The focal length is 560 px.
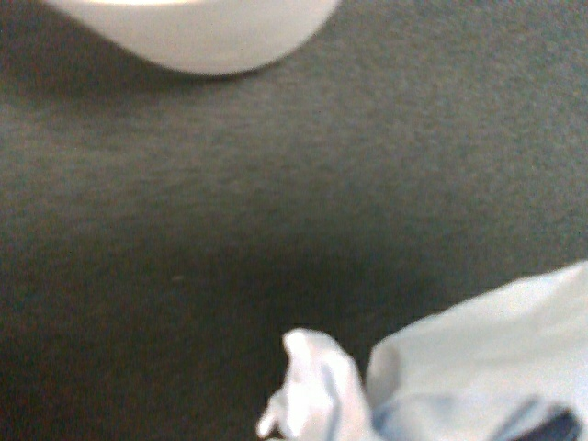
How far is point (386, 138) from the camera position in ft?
0.365

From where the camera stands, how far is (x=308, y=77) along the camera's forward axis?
111 millimetres

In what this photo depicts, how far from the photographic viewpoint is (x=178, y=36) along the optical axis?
0.249 ft

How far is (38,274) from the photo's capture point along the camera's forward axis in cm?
11.3

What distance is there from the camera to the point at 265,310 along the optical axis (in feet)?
0.369

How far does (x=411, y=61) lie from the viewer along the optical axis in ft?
0.364

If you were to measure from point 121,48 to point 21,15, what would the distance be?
0.068ft

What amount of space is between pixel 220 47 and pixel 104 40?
0.039m

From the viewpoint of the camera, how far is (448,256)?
0.112 meters

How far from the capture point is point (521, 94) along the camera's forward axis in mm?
111

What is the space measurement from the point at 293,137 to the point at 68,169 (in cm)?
4.5

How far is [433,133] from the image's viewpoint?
0.365 feet

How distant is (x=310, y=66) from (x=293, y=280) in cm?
4.3

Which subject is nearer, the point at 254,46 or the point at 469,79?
the point at 254,46

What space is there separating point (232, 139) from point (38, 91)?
4.0 cm

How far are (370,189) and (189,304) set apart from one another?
43mm

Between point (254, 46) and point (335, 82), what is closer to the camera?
point (254, 46)

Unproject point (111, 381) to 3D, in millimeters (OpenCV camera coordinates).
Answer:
(-37, 32, 113)

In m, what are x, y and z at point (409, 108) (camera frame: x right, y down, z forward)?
(0.023, -0.022, 0.111)

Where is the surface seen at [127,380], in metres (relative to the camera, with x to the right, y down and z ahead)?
(-0.034, 0.032, 0.113)
